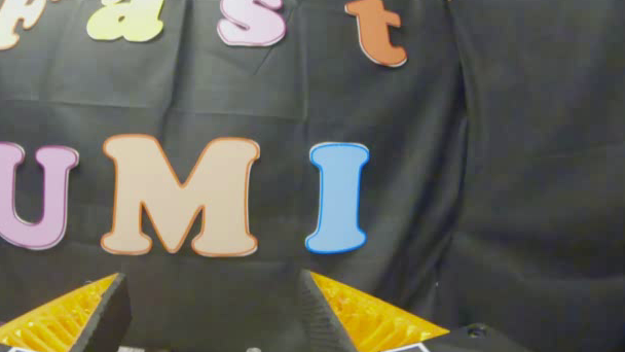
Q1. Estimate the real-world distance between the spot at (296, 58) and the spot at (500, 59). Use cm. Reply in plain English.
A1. The spot at (296, 58) and the spot at (500, 59) are 60.5 centimetres apart.

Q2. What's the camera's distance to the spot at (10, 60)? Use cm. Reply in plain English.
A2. From the lens, the spot at (10, 60) is about 59.2 centimetres away.

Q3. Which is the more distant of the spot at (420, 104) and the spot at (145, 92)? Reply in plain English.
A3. From the camera's viewpoint, the farther of the spot at (420, 104) and the spot at (145, 92) is the spot at (420, 104).

